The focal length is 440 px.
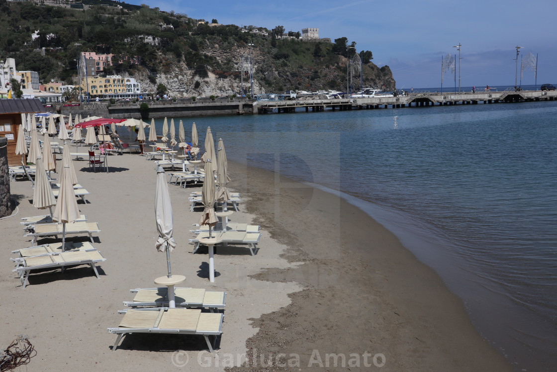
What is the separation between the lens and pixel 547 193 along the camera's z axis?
640 inches

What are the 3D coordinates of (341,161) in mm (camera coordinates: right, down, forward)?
(3731, -1434, 25922)

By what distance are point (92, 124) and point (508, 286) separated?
708 inches

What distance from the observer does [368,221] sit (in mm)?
12586

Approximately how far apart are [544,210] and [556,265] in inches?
207

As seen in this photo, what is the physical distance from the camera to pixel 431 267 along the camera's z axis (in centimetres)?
914

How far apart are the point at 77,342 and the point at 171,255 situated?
3356mm

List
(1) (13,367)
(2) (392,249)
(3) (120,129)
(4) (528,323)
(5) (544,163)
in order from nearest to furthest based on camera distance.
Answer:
(1) (13,367) < (4) (528,323) < (2) (392,249) < (5) (544,163) < (3) (120,129)

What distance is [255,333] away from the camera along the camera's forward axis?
5.95m

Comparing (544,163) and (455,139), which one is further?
(455,139)

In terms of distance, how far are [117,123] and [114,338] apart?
19.9 meters

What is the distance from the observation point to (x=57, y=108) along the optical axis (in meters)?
60.8

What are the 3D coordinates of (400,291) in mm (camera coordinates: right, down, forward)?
(2168, 1871, 7855)

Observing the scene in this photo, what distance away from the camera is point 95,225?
9.52 meters

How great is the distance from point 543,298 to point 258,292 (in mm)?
5003

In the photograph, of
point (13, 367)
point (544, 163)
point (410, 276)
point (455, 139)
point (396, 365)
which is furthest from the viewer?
point (455, 139)

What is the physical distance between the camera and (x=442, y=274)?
8.79 meters

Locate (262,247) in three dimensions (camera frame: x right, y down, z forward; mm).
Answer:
(-353, 1347, 9625)

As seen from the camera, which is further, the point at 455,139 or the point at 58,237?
the point at 455,139

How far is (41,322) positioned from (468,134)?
41416mm

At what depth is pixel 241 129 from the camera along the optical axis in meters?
50.6

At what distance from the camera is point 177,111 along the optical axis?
72.0 m

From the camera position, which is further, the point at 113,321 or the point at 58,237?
the point at 58,237
